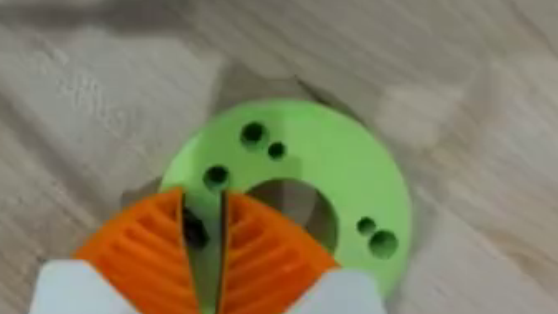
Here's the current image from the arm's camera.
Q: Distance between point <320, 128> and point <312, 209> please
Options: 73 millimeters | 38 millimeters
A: 38 millimeters
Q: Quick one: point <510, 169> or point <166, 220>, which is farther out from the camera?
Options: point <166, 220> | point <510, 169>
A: point <510, 169>
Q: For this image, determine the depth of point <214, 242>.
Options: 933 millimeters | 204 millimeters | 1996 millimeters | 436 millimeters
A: 204 millimeters
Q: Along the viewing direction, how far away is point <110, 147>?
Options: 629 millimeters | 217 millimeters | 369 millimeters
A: 217 millimeters
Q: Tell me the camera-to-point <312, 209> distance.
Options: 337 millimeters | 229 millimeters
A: 229 millimeters
